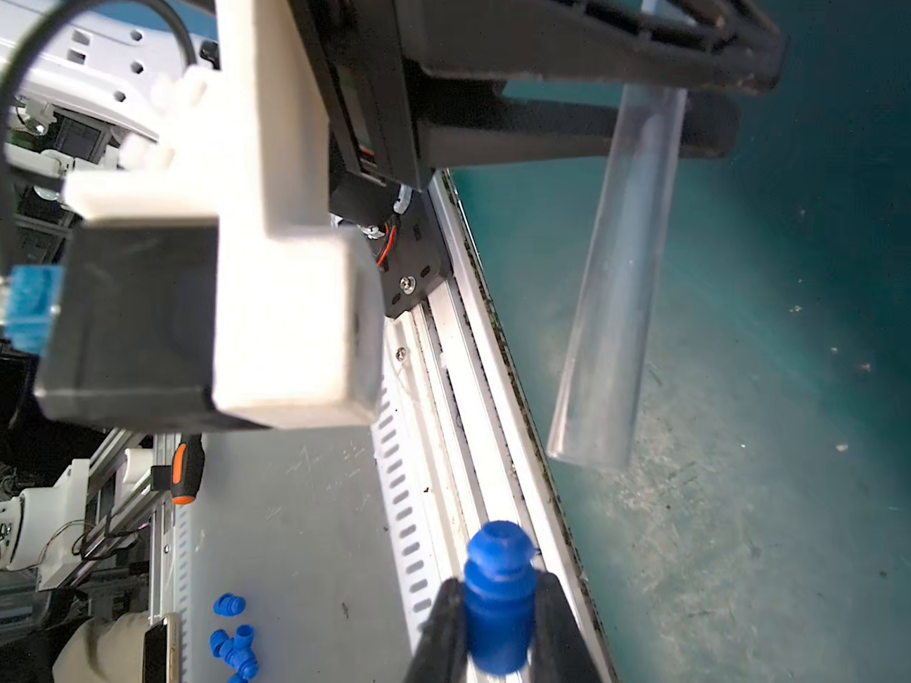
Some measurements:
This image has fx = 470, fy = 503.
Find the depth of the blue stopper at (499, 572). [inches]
3.3 inches
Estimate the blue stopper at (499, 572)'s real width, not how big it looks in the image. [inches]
0.5 inches
